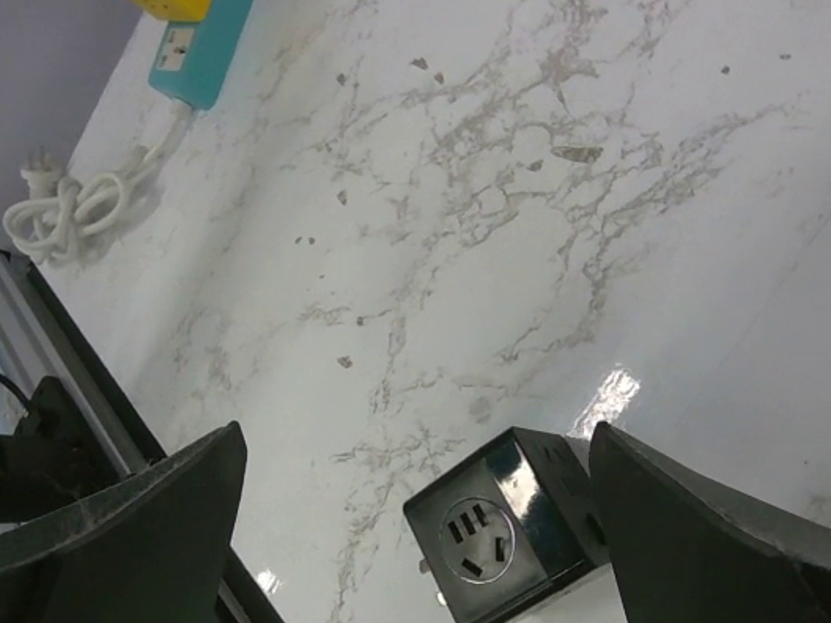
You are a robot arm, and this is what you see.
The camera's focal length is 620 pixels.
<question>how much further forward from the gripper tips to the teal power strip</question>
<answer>0.384 meters</answer>
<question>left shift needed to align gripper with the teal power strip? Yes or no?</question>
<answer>Yes</answer>
